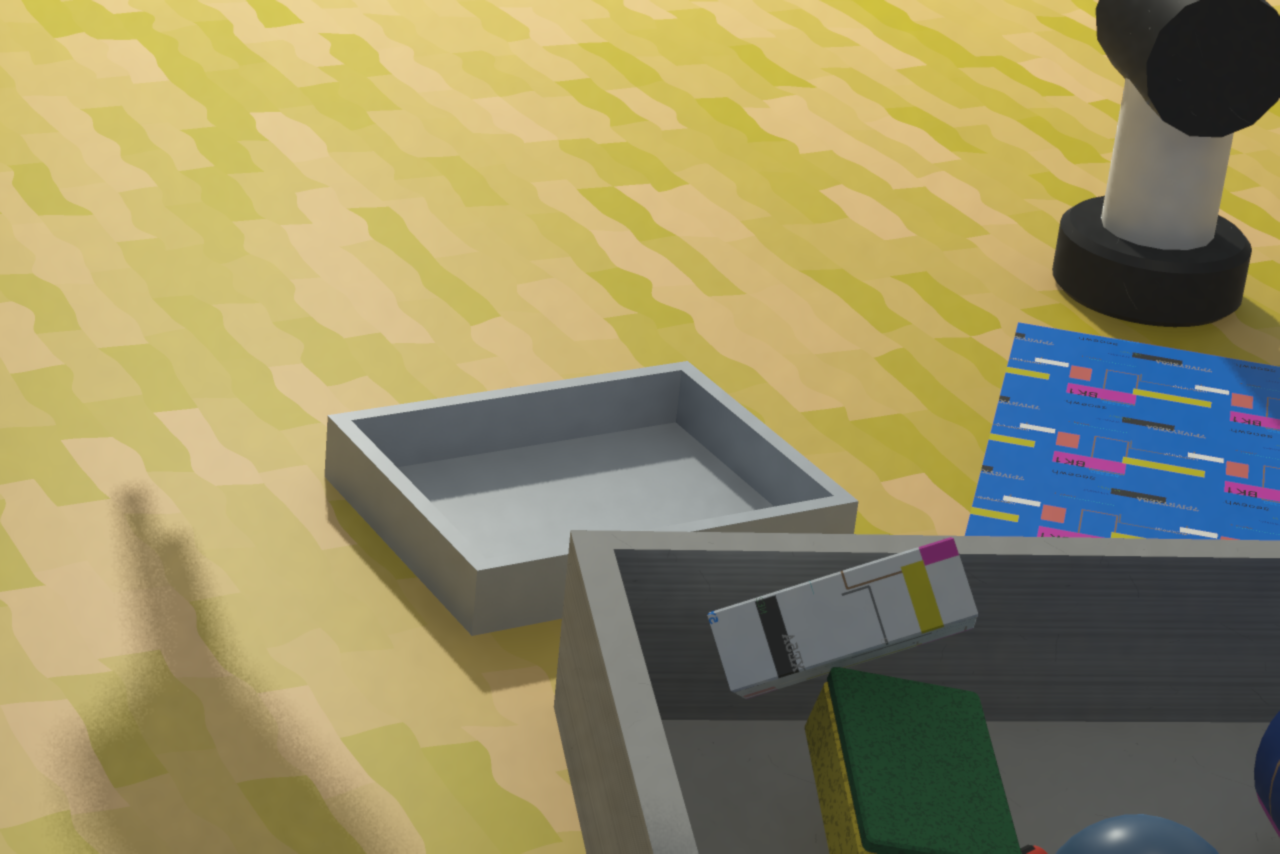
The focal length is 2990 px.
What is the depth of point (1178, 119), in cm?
145.0
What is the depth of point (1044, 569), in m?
1.104
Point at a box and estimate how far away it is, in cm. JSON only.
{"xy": [844, 619], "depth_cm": 98.9}
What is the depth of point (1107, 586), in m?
1.111
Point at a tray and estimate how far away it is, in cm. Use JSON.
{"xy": [562, 470], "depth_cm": 128.5}
